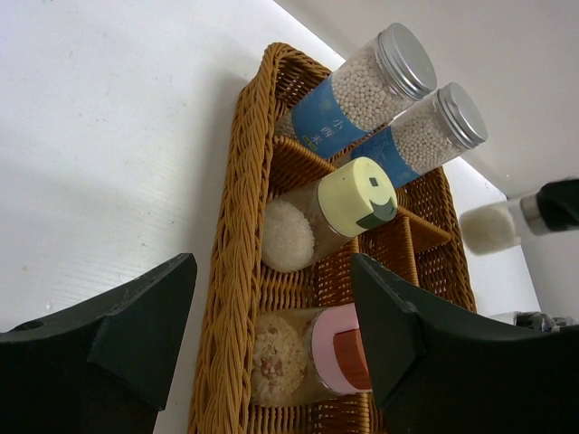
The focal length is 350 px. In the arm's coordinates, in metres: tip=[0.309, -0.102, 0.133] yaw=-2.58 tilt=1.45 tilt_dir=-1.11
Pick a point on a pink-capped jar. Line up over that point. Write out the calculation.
Pink-capped jar: pixel (308, 350)
Where the gripper would land: (159, 319)
Offset right in the picture ≈ 0.056 m
Offset up in the picture ≈ -0.024 m
Picture right, in the arm's axes = (cos(yaw), sin(yaw)) = (cos(-2.58), sin(-2.58)) = (-0.846, -0.533)
Picture up, in the arm's axes = (-sin(yaw), cos(yaw)) = (0.533, -0.846)
Move = offset right · picture right + offset up · picture up = 0.056 · (-0.846, -0.533) + (-0.024) · (0.533, -0.846) = (-0.060, -0.010) m
New position = tip + move = (0.309, -0.102) + (-0.060, -0.010) = (0.249, -0.112) m
Distance to move = √((-0.060)² + (-0.010)²) = 0.061 m
Lined up to begin with (within 0.02 m)? 0.061 ≥ 0.02, so no
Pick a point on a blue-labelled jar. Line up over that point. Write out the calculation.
Blue-labelled jar: pixel (389, 76)
Where the gripper would land: (159, 319)
Offset right in the picture ≈ 0.077 m
Offset up in the picture ≈ 0.154 m
Picture right, in the arm's axes = (cos(yaw), sin(yaw)) = (cos(-2.58), sin(-2.58)) = (-0.846, -0.533)
Picture up, in the arm's axes = (-sin(yaw), cos(yaw)) = (0.533, -0.846)
Move = offset right · picture right + offset up · picture up = 0.077 · (-0.846, -0.533) + 0.154 · (0.533, -0.846) = (0.017, -0.171) m
New position = tip + move = (0.309, -0.102) + (0.017, -0.171) = (0.326, -0.273) m
Distance to move = √(0.017² + (-0.171)²) = 0.172 m
Lined up to begin with (within 0.02 m)? 0.172 ≥ 0.02, so no
